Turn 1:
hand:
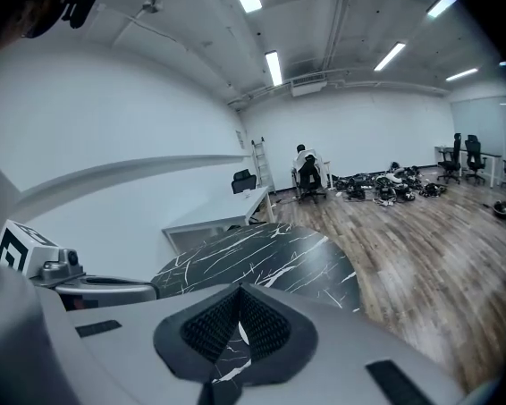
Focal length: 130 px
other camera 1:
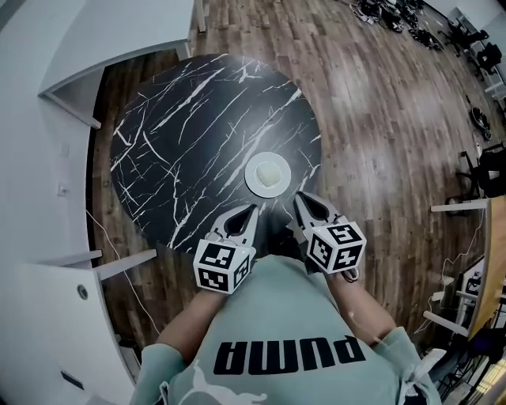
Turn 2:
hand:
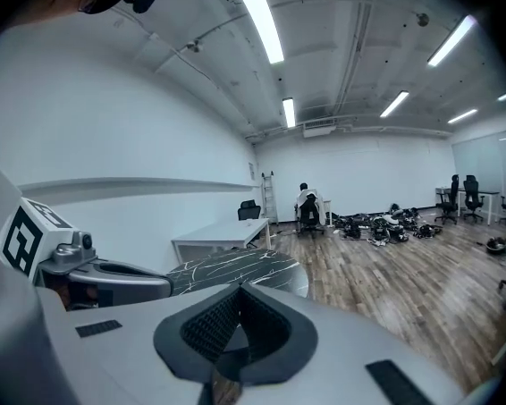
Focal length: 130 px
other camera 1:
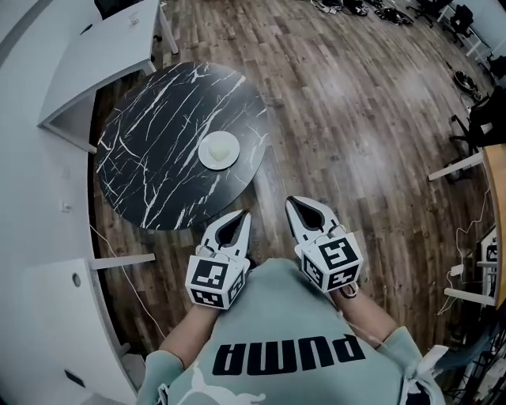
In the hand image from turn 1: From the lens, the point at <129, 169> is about 1.00 m away.
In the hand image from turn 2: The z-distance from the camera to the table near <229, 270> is 0.68 m.
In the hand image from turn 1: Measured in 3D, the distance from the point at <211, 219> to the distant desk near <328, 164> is 3.43 m.
